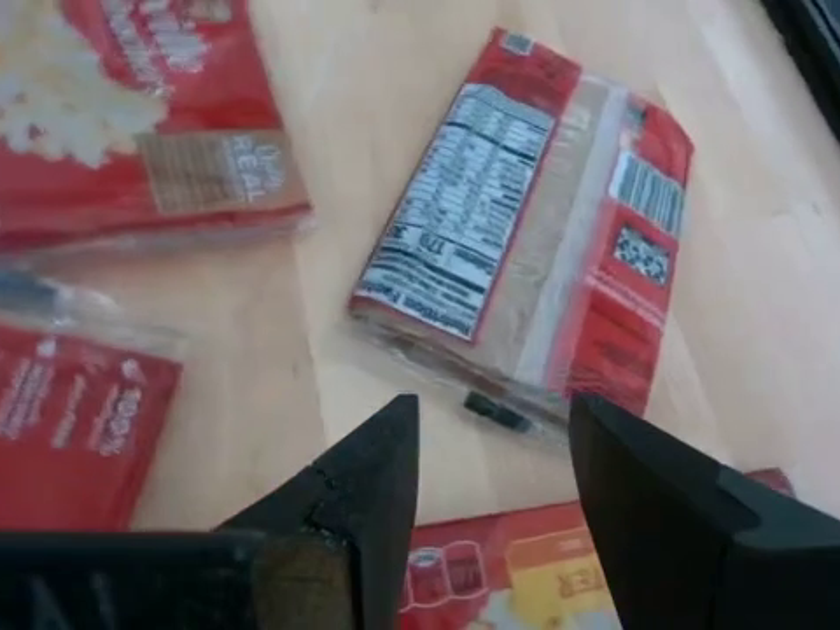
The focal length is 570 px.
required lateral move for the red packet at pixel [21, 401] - left
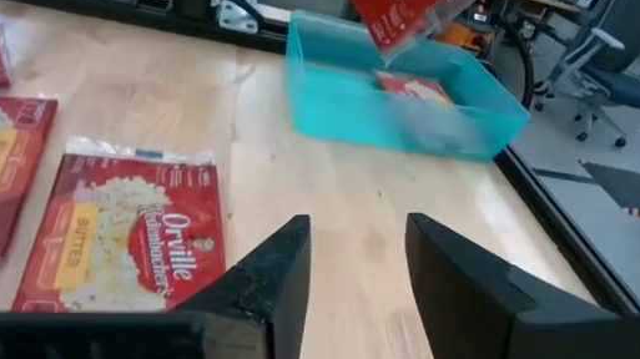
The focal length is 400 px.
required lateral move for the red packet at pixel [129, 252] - left
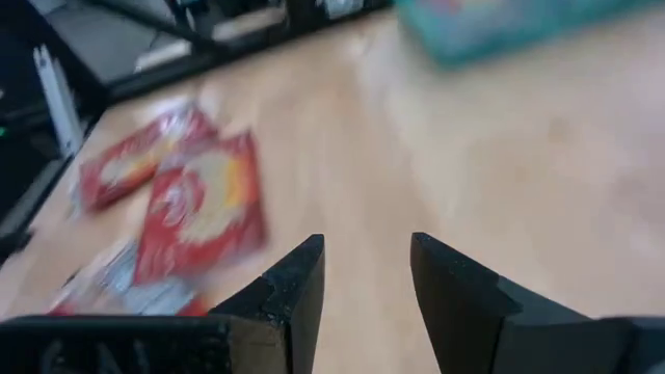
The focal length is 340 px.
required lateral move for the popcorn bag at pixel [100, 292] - left
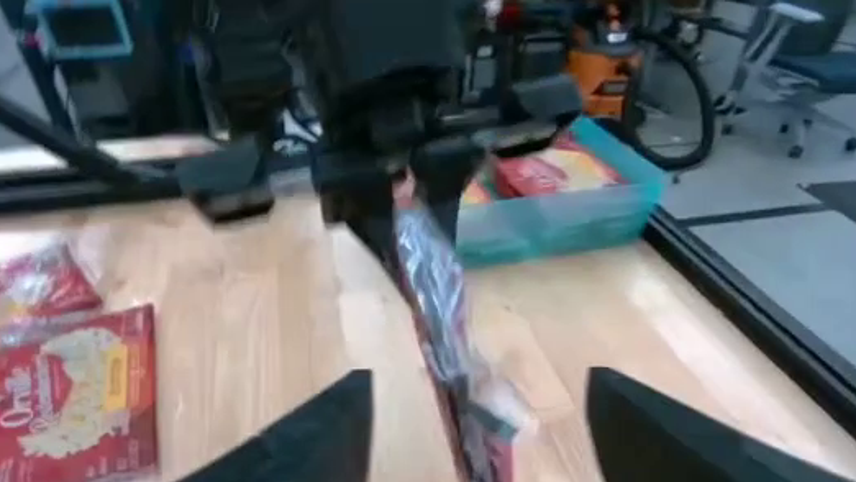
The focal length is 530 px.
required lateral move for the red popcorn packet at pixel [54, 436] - left
